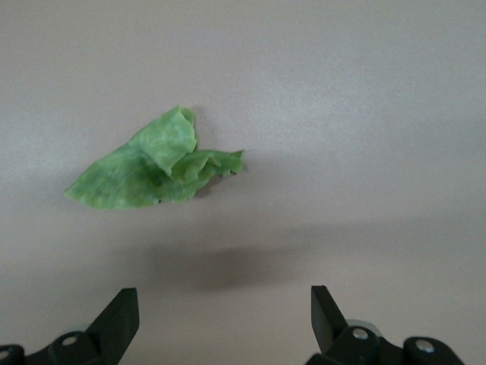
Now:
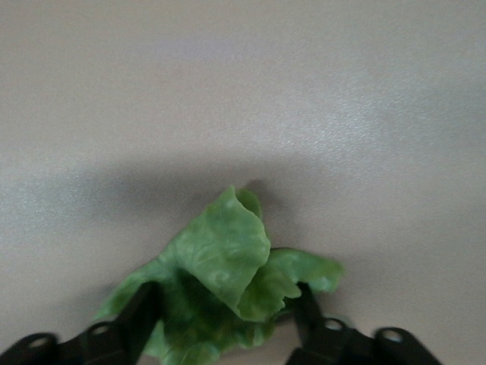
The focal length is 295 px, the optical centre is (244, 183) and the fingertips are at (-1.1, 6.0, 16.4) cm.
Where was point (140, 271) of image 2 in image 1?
[115, 150]
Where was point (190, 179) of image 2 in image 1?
[154, 98]
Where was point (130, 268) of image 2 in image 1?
[109, 149]
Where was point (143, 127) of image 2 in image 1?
[124, 61]
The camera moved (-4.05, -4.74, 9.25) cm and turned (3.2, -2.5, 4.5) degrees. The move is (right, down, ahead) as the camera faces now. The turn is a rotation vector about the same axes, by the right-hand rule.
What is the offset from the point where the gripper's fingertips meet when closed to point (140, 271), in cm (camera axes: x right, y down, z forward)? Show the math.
Match in image 1: (115, 150)
Lens distortion: small
With the camera's turn undone = (115, 150) rotated by (-3.2, 2.5, -4.5) degrees = (129, 177)
Disparity in y = 177 - 271 = -94 px
Pixels from centre = 177 - 183 = -6 px
Depth = (focal length * move down - pixels from centre * move ahead) / disparity = (295 * (-4.74) - (-6) * 9.25) / (-94) = (-1398.3 - (-55.5)) / (-94) = -1342.8 / (-94) = 14.3 cm
Right of the camera = (x - centre x) * depth / focal length = (140 - 244) * 14.3 / 295 = -5.0 cm
Down from the camera = (y - centre y) * depth / focal length = (271 - 183) * 14.3 / 295 = 4.3 cm
From the fingertips = (right, down, depth) - fingertips = (-5.0, 4.3, 14.3) - (-1.1, 6.0, 16.4) = (-3.9, -1.7, -2.1) cm
Would closing now pinch that exact spot? no
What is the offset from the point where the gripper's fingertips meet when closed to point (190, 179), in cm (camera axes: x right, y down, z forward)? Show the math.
Match in image 1: (154, 98)
Lens distortion: small
With the camera's turn undone = (154, 98) rotated by (-3.2, 2.5, -4.5) degrees = (163, 123)
Disparity in y = 123 - 179 = -56 px
Pixels from centre = 123 - 183 = -60 px
Depth = (focal length * move down - pixels from centre * move ahead) / disparity = (295 * (-4.74) - (-60) * 9.25) / (-56) = (-1398.3 - (-555)) / (-56) = -843.3 / (-56) = 15.1 cm
Right of the camera = (x - centre x) * depth / focal length = (190 - 244) * 15.1 / 295 = -2.8 cm
Down from the camera = (y - centre y) * depth / focal length = (179 - 183) * 15.1 / 295 = -0.2 cm
From the fingertips = (right, down, depth) - fingertips = (-2.8, -0.2, 15.1) - (-1.1, 6.0, 16.4) = (-1.7, -6.2, -1.3) cm
Would closing now pinch that exact spot? no
